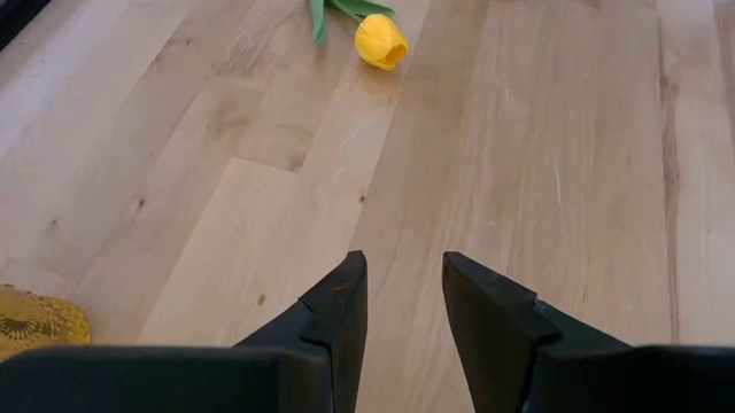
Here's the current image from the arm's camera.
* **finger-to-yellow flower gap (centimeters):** 19.3
